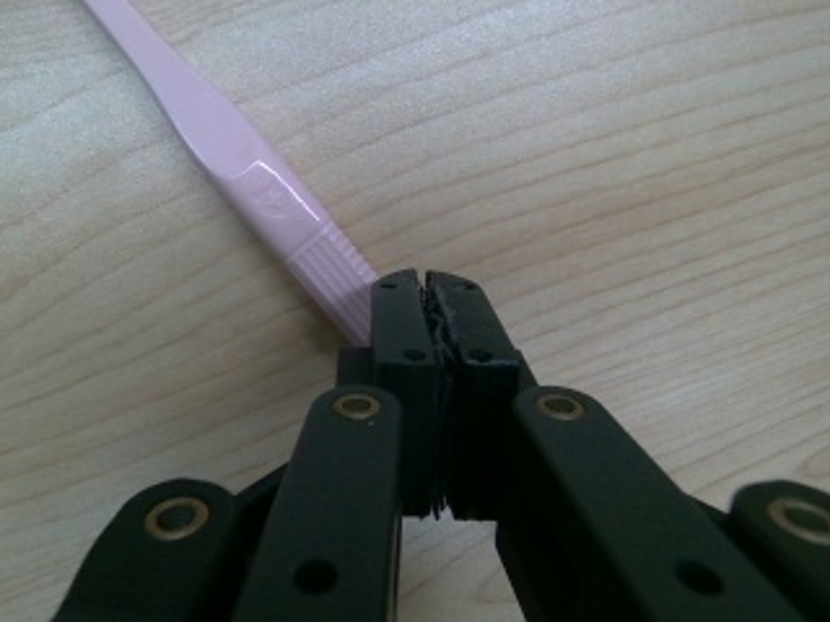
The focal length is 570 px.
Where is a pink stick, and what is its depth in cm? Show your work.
Location: (245, 174)
Edges: (215, 179), (263, 140)
Size in the image = √((263 - 215)² + (179 - 140)²) = 62 px
Actual size ≈ 1.2 cm
Distance = focal length · actual size / size in the image = 570 · 1.2 / 62 = 11.0 cm
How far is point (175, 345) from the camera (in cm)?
10.9
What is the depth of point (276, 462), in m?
0.116
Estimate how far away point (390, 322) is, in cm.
8.6
